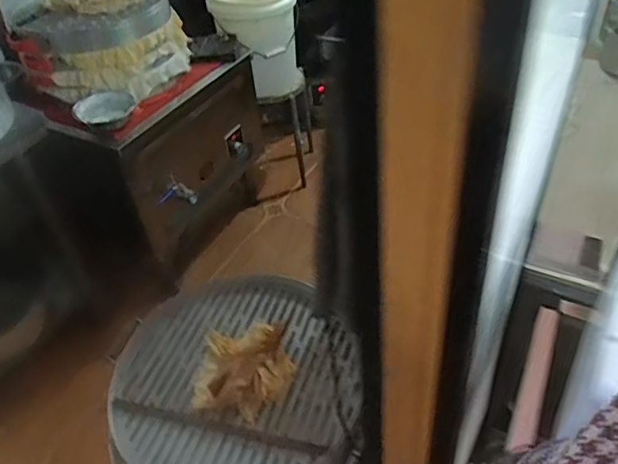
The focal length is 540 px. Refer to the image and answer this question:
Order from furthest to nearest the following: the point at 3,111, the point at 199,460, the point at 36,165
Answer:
the point at 36,165
the point at 3,111
the point at 199,460

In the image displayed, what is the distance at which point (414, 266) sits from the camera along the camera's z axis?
0.455 meters

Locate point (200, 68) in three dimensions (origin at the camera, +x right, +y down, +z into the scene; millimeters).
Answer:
(-358, -543, 1791)

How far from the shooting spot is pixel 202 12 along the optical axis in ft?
7.158

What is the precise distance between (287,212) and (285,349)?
1.342 m

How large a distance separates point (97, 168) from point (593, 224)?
128.3 cm

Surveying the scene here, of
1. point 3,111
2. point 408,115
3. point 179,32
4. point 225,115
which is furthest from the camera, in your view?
point 225,115

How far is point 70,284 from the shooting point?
1708 millimetres

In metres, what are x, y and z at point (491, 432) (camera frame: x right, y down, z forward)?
(0.374, 0.408, 1.107)

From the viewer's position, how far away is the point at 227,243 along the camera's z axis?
7.218 ft

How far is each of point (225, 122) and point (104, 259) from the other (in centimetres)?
63.6

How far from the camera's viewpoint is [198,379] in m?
1.017

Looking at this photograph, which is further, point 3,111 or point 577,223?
point 3,111

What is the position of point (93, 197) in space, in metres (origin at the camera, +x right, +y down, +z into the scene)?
(-0.618, -0.100, 1.585)

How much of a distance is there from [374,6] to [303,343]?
2.613 feet

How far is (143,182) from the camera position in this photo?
1.649m

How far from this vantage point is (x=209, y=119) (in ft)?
6.230

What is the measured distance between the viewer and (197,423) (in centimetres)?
94.3

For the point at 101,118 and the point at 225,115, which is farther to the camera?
the point at 225,115

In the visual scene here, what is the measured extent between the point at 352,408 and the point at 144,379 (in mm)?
389

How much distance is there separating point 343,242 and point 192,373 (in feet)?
2.052

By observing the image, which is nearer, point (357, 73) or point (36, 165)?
point (357, 73)

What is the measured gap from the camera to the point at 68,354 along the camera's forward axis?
1.743 meters
